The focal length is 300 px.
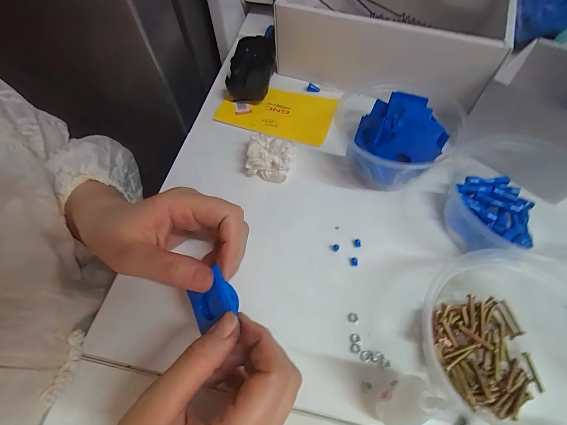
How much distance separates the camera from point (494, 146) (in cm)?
26.0

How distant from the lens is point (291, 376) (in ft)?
0.57

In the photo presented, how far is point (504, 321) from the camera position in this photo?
227mm

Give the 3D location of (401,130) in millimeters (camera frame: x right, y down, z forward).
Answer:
(115, -80, 290)

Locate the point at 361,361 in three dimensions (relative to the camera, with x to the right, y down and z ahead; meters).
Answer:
(0.059, 0.114, 0.226)

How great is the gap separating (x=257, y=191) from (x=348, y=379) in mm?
187

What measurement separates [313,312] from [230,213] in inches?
4.39

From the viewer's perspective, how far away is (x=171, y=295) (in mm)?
253

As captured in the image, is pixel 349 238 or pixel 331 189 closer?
pixel 349 238

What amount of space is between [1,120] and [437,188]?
38.8 cm

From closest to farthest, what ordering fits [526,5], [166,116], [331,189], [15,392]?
1. [15,392]
2. [331,189]
3. [526,5]
4. [166,116]

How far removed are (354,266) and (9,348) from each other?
0.25 metres

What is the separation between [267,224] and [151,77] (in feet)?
1.04

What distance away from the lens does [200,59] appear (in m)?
0.44

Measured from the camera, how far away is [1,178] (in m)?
0.22

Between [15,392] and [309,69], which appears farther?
[309,69]

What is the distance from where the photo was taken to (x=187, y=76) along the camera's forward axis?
432 millimetres

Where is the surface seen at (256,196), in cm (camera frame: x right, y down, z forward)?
(-2.8, -1.6, 30.7)

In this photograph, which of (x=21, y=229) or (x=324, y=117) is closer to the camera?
(x=21, y=229)

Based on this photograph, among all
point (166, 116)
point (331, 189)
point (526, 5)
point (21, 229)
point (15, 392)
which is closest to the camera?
point (15, 392)

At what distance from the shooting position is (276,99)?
371 millimetres

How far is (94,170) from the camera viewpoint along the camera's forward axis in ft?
1.04

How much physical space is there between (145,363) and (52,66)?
460mm
